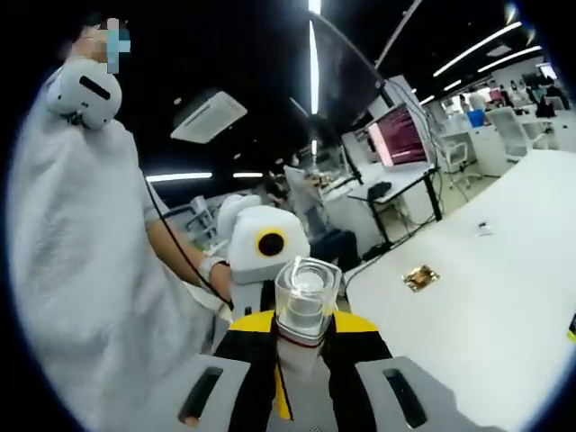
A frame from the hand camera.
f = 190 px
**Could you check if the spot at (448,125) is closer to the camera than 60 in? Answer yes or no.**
No

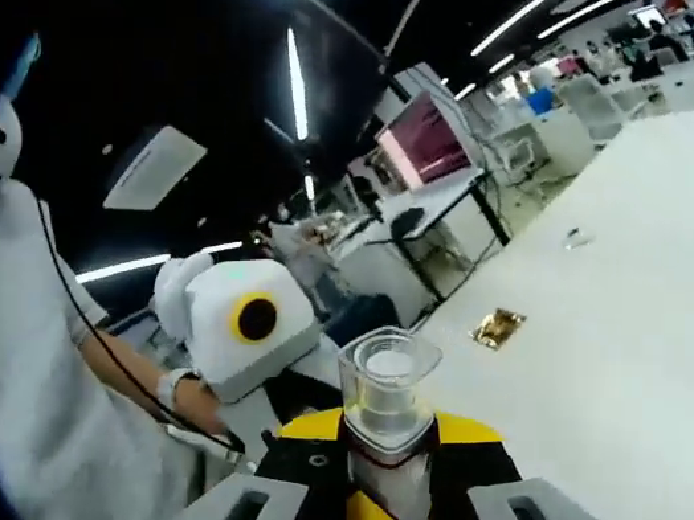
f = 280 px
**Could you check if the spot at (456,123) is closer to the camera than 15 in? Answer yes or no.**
No

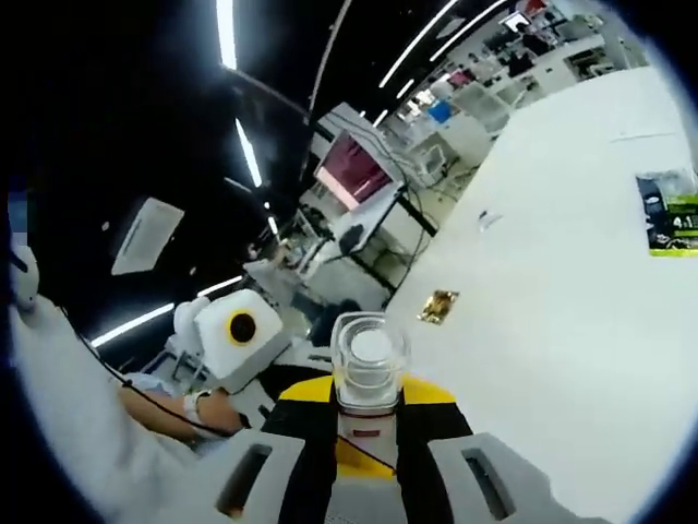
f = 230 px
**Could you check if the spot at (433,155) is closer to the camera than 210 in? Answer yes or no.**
Yes

